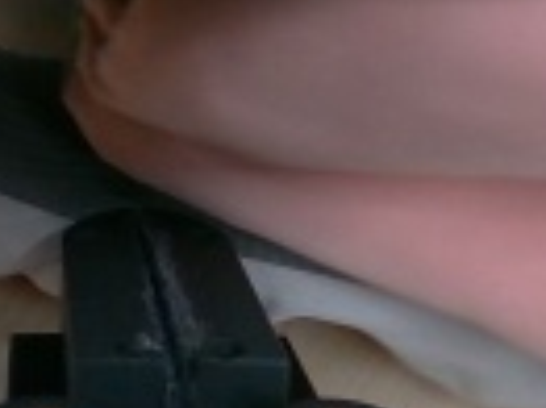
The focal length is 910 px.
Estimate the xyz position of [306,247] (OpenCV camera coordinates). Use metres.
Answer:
(0.003, 0.004, 0.093)

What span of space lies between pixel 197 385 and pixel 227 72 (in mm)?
27

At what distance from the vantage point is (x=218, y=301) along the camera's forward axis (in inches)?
3.30

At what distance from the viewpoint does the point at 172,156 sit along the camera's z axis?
0.089 m

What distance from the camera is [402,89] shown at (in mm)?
90

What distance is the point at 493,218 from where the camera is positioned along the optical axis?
0.102 metres

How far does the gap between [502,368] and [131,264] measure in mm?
40

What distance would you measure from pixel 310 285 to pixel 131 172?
0.022 m

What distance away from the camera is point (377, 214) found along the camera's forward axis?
0.300 ft

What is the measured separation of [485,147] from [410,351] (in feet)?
0.075

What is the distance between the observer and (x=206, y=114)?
0.262 feet

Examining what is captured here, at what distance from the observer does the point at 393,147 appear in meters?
0.095

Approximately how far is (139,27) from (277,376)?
32mm

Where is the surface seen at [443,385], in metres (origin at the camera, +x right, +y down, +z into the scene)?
(0.022, 0.024, 0.127)

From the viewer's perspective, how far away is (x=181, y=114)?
81mm

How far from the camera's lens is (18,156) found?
3.66 inches

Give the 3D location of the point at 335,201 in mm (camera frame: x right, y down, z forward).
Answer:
(5, 0, 89)
